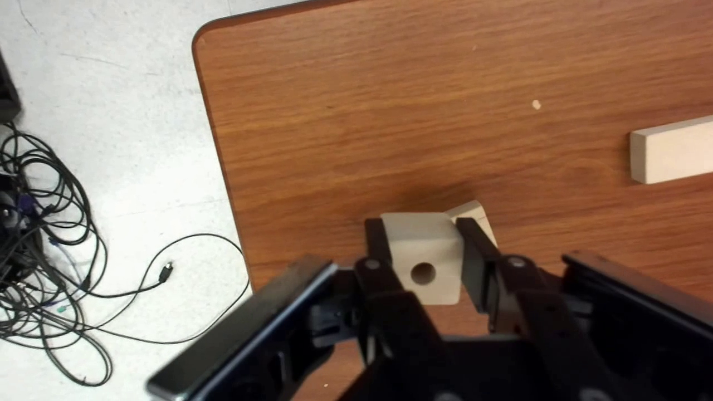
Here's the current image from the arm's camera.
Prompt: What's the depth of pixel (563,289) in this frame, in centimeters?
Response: 12.3cm

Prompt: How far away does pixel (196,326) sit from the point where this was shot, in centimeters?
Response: 113.1cm

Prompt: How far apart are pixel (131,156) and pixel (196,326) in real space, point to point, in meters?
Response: 0.488m

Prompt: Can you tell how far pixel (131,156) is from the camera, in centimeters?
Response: 101.3cm

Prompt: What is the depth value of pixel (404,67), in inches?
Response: 9.0in

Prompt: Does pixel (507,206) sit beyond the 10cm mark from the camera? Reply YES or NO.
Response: YES

